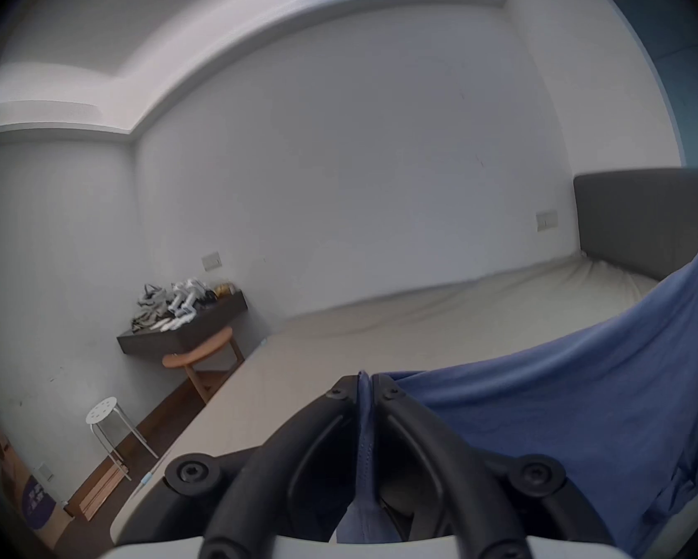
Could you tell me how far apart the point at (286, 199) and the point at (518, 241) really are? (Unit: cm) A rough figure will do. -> 138
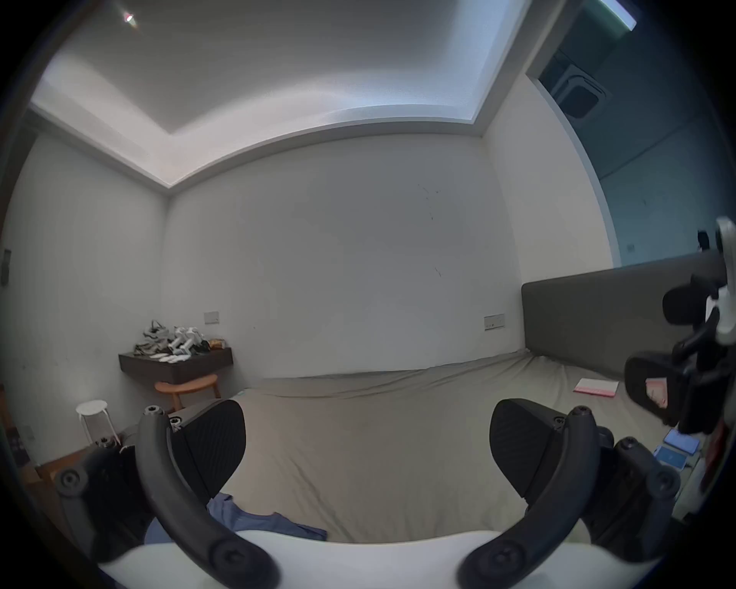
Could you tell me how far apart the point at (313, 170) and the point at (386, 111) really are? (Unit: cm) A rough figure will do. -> 82
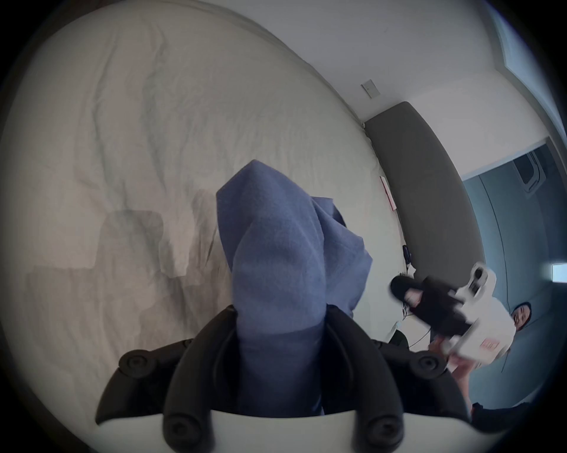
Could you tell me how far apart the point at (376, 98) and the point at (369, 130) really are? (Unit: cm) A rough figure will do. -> 31
